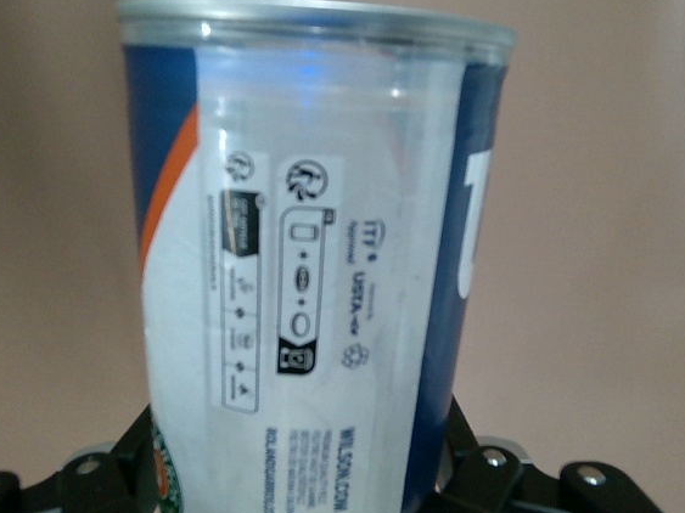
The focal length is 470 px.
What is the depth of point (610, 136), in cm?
34.4
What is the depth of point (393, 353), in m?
0.085
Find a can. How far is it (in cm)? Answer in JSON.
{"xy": [313, 135], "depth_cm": 7.1}
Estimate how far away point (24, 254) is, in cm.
33.9
